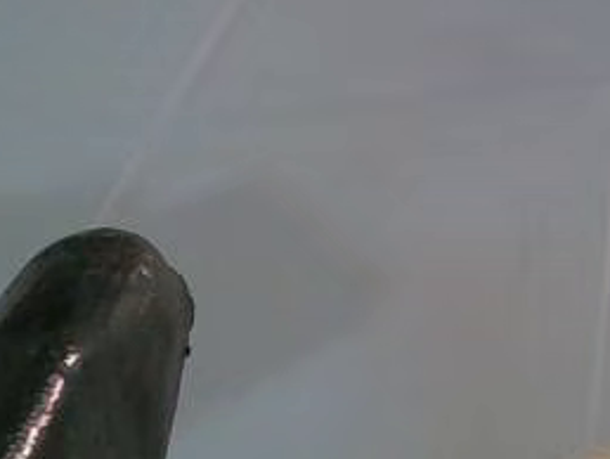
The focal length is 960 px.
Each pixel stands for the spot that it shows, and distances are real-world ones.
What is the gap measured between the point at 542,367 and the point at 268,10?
129 mm

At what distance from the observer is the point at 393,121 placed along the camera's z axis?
19.7cm

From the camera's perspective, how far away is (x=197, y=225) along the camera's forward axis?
0.629ft

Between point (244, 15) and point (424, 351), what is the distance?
11.9 centimetres

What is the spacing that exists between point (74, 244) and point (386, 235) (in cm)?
8.8

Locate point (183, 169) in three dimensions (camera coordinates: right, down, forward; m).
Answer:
(-0.025, -0.013, 0.206)

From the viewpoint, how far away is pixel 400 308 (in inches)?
6.35

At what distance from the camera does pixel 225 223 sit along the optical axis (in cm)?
19.0

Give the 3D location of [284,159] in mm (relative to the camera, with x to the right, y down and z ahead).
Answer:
(-4, -14, 198)

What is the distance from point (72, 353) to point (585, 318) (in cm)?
9.6

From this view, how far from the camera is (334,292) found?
0.168 metres

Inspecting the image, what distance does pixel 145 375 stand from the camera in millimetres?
89

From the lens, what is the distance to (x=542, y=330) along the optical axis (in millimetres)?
150

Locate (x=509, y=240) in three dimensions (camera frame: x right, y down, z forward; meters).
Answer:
(0.036, 0.002, 0.165)

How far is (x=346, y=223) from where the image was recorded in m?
0.180

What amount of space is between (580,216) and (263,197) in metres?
0.063

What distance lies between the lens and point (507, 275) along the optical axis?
16.0 centimetres
